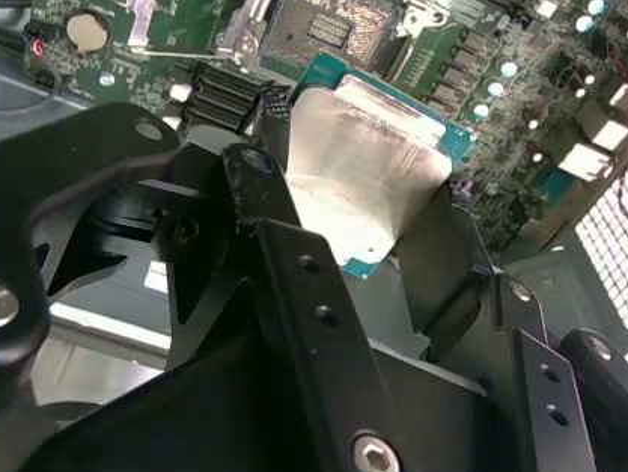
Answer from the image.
The estimated distance from the surface at (301, 435) to the surface at (619, 140) is 11.5 inches.
Seen from the camera, the surface at (301, 435) lies at a depth of 2.6 inches.
Looking at the surface at (106, 422) and the surface at (571, 429), the one further back is the surface at (571, 429).
Looking through the camera, the surface at (619, 140) is about 11.9 inches away.
The nearer to the camera, of the surface at (310, 383) and the surface at (345, 52), is the surface at (310, 383).
The distance from the surface at (345, 52) to the surface at (274, 389) is 10.1 inches.
